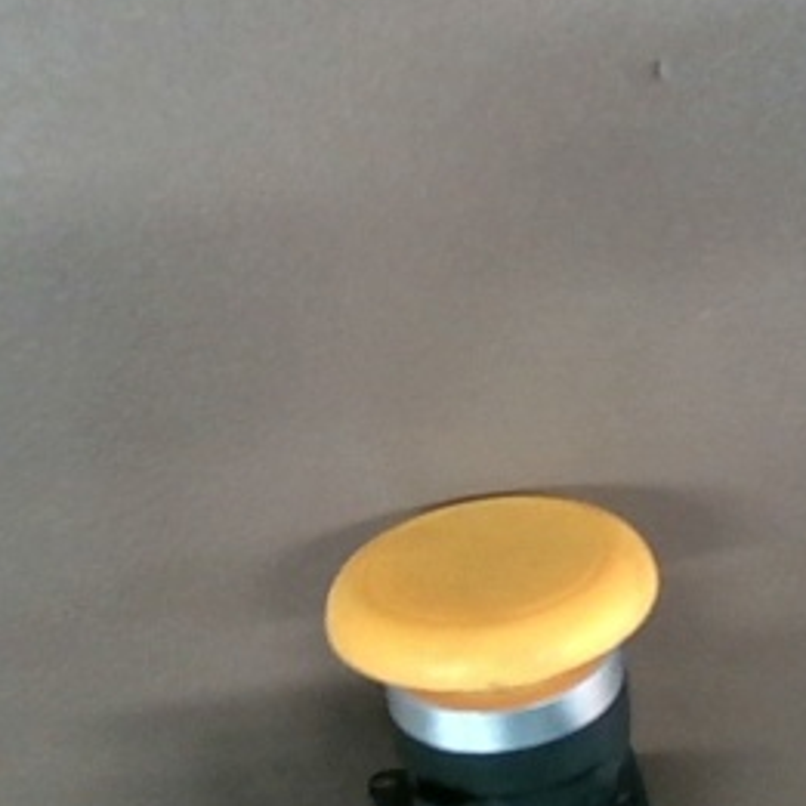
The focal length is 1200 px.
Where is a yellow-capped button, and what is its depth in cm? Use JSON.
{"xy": [492, 597], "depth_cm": 13.6}
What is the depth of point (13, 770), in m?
0.165
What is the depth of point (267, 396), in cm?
15.2
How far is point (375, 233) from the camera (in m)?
0.147
